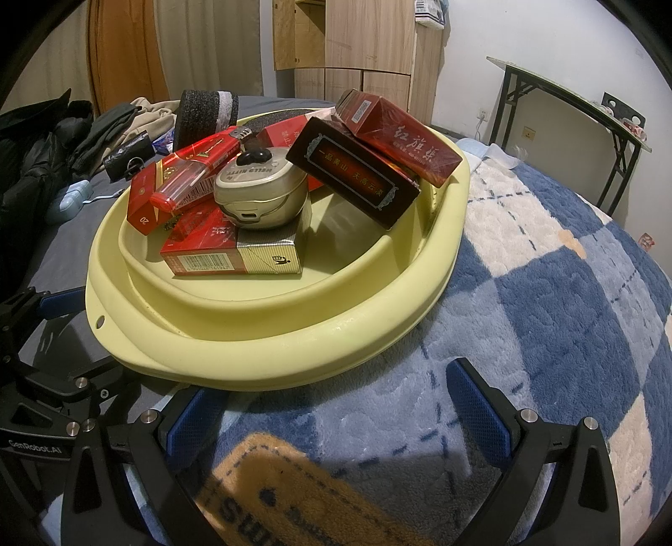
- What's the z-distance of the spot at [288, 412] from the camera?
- 0.111 m
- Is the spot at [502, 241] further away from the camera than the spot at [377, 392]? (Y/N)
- Y
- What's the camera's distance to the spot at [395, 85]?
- 1.178 m
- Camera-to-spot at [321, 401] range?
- 0.114 m
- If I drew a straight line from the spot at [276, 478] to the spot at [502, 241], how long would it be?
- 0.202 m
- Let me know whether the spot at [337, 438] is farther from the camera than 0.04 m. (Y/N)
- Y
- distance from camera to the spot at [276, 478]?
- 0.090 m
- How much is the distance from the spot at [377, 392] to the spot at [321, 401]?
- 0.027 m
